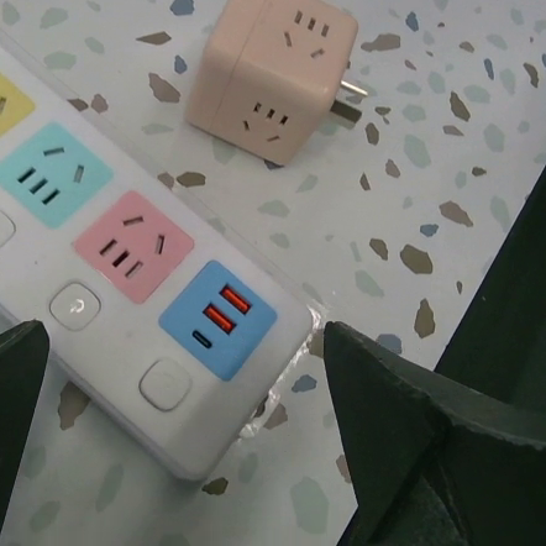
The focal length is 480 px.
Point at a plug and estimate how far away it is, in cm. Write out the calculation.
Pixel: (281, 45)
Opposite edges: (208, 39), (338, 101)
Size in the image = sqrt((338 - 208)**2 + (101 - 39)**2) = 144 px
Physical size ~ 5.9 cm
Distance from the camera = focal length * physical size / size in the image = 480 * 5.9 / 144 = 19.7 cm
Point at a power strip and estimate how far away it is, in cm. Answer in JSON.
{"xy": [166, 323], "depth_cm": 17.3}
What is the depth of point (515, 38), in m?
0.324
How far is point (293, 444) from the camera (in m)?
0.199
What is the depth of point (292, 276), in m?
0.225
